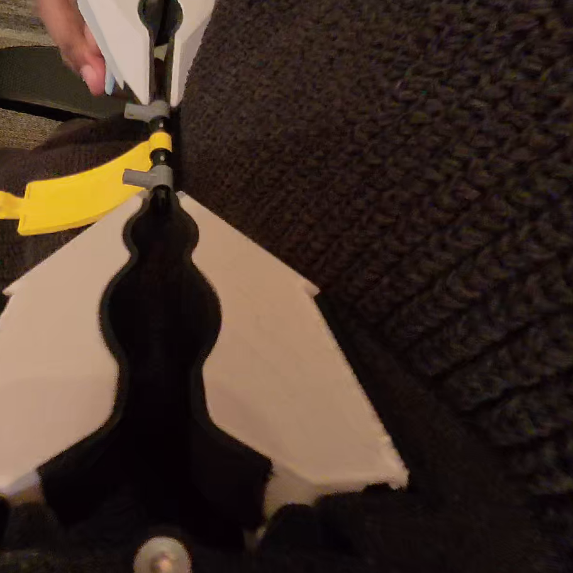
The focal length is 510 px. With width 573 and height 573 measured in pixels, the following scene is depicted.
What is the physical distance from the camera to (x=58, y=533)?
2.19 inches

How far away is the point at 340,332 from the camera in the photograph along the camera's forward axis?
0.09 metres

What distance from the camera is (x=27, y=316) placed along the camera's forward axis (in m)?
0.08

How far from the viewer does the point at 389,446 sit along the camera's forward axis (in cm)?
7.6

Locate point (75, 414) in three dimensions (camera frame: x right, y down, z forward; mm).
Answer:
(-30, 18, 69)

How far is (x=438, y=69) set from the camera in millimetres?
117

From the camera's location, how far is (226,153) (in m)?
0.15

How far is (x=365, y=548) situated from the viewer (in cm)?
6.4

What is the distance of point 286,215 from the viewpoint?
0.14 metres

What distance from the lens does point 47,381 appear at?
7.2 cm
